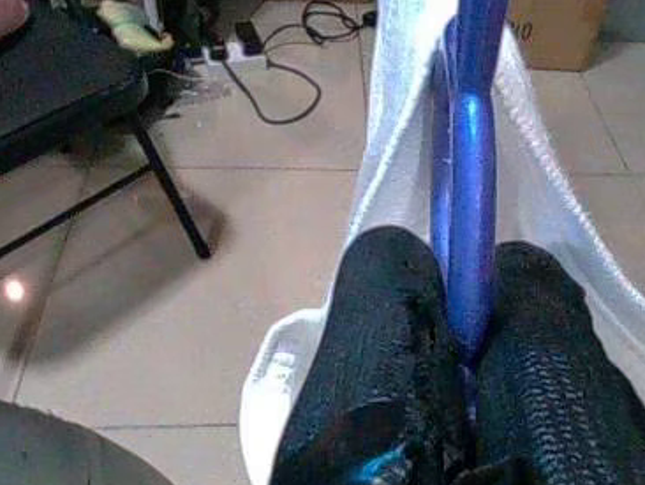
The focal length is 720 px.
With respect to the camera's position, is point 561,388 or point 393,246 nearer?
point 561,388

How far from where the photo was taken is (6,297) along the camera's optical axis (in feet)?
4.087

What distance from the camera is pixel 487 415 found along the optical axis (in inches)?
2.56

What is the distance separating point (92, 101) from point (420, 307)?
1005mm

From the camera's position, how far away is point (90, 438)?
0.464 m

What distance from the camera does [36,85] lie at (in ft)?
3.333

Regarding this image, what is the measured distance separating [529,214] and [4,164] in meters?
0.957

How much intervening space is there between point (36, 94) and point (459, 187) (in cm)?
103.0

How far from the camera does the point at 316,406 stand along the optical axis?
6.5 cm

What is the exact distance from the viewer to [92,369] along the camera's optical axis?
114.5cm

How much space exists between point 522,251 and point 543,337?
0.79 inches

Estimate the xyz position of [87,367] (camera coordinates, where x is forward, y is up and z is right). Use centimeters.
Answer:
(114.8, -19.3, -36.3)

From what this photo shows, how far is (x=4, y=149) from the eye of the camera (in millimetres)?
949

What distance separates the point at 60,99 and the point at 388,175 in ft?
3.188

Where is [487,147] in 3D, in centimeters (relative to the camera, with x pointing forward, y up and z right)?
(8.1, 1.1, 1.9)

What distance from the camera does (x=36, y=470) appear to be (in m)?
0.401

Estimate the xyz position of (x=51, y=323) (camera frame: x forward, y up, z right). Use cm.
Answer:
(120.8, -13.1, -43.9)

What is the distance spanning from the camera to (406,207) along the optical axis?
11.6 cm
